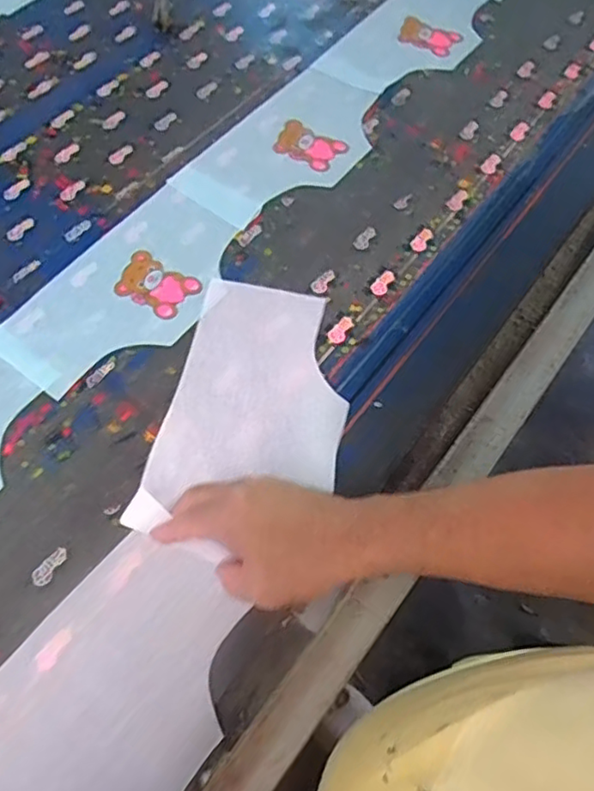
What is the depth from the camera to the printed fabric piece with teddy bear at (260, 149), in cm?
73.8
